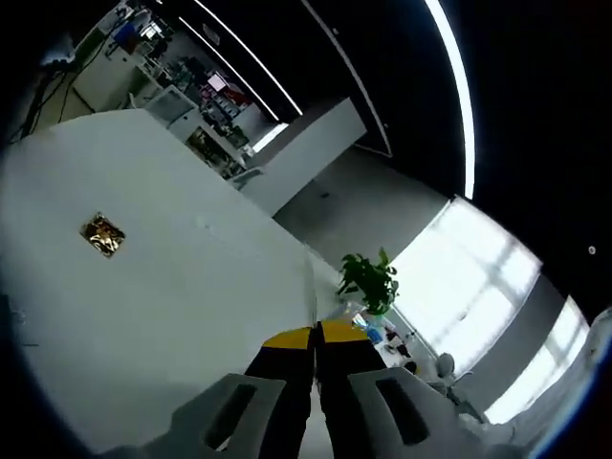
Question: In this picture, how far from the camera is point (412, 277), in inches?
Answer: 90.6in

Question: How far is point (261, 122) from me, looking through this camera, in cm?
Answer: 520.4cm

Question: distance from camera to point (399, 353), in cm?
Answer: 111.0cm

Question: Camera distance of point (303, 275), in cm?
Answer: 85.0cm

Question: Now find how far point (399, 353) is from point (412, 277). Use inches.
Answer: 55.1in

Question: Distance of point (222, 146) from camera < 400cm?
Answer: yep

